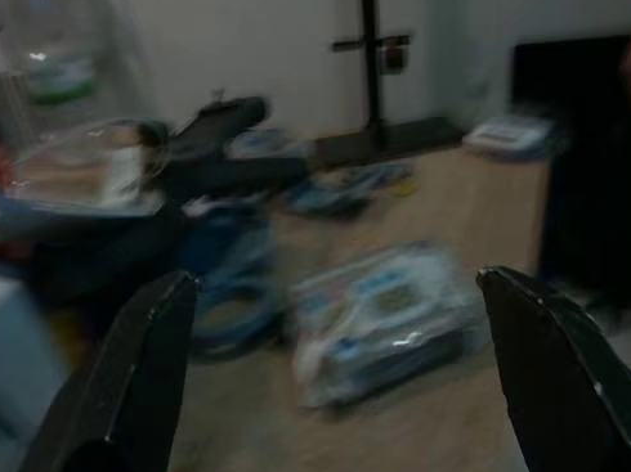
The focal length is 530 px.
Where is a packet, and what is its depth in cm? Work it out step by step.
Location: (381, 317)
Opposite edges: (353, 262), (402, 379)
Span in pixels = √((402 - 353)² + (379 - 262)²) = 127 px
True span ≈ 7.1 cm
Distance = focal length × true span / span in pixels = 530 × 7.1 / 127 = 29.6 cm
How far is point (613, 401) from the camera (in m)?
0.068
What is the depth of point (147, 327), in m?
0.080
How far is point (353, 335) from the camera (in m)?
0.275
